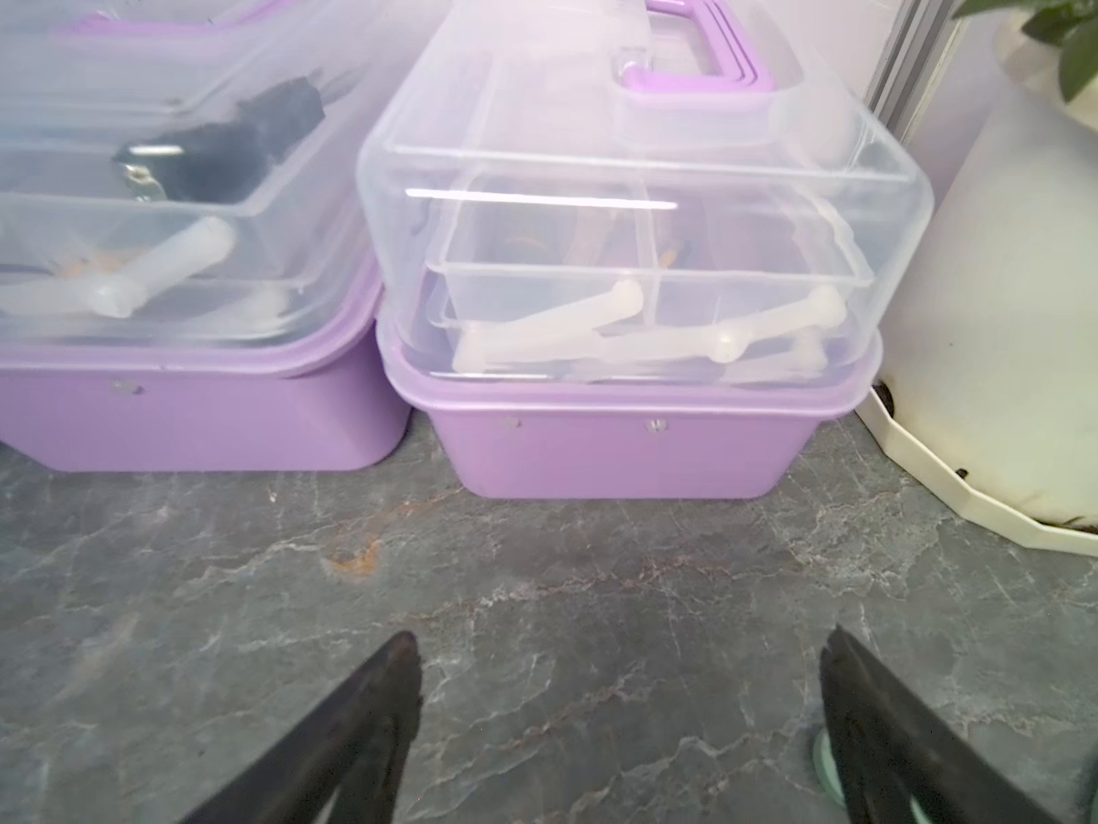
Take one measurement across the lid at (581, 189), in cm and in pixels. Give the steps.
True size ≈ 14.4 cm
Edge pixels: (358, 186), (931, 195)
Size in the image = √((931 - 358)² + (195 - 186)²) = 573 px
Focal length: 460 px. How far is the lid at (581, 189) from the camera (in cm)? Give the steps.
Distance = focal length × true size / size in the image = 460 × 14.4 / 573 = 11.6 cm
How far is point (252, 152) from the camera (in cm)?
14.5
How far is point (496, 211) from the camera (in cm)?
12.0
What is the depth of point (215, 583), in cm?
17.0
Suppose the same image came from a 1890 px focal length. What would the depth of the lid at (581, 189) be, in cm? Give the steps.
Distance = focal length × true size / size in the image = 1890 × 14.4 / 573 = 47.5 cm
